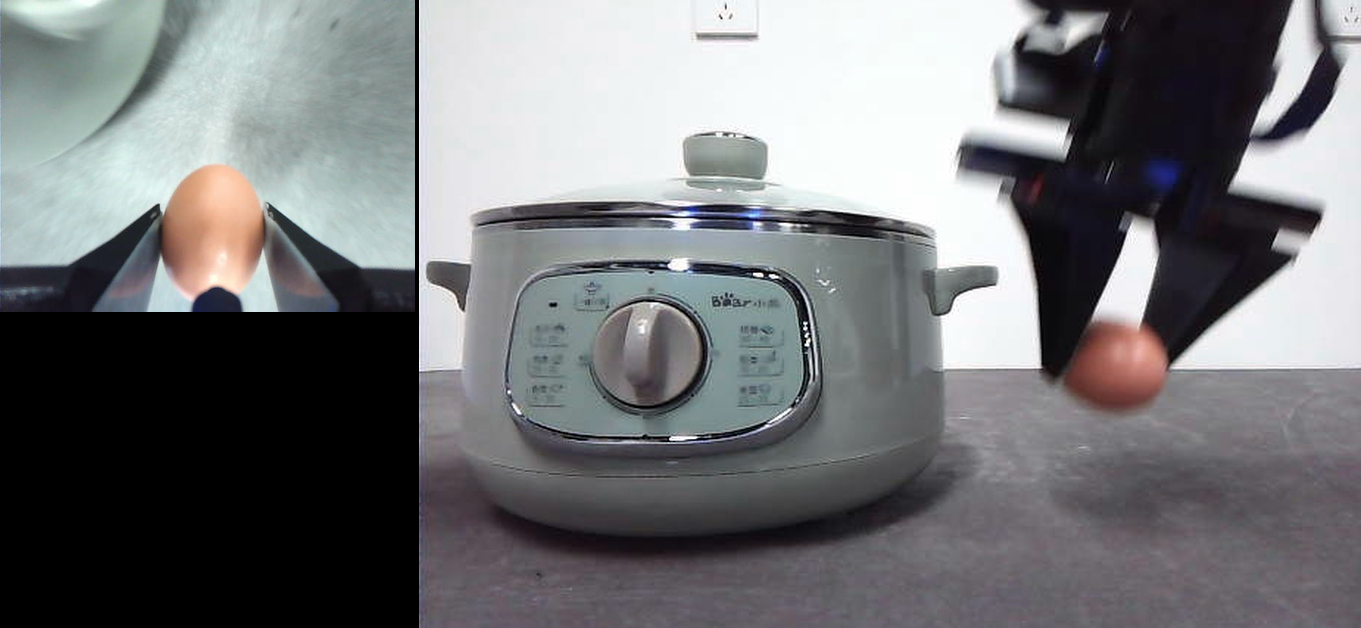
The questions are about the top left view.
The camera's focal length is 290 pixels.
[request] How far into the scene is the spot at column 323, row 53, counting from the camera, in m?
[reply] 0.192 m.
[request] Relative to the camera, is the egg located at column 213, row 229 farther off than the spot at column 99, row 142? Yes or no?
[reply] No.
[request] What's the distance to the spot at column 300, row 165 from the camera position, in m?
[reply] 0.200 m.
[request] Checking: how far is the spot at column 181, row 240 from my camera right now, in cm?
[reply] 10.6 cm.
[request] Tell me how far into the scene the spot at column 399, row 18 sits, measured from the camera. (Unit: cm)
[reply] 18.6 cm.
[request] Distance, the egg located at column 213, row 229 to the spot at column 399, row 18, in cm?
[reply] 18.4 cm.
